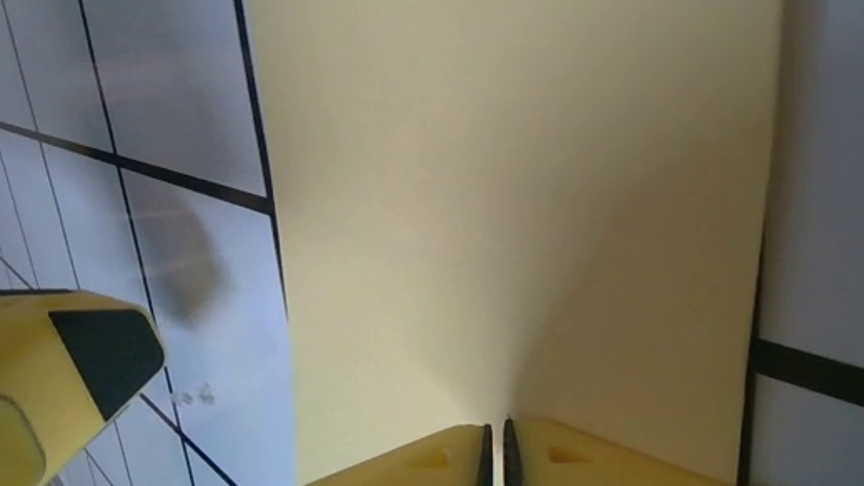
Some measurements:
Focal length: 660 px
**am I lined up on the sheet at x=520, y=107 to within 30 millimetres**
No.

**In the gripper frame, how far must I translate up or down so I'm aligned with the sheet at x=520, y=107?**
48 millimetres up.

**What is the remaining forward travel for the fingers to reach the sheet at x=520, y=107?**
11 millimetres.

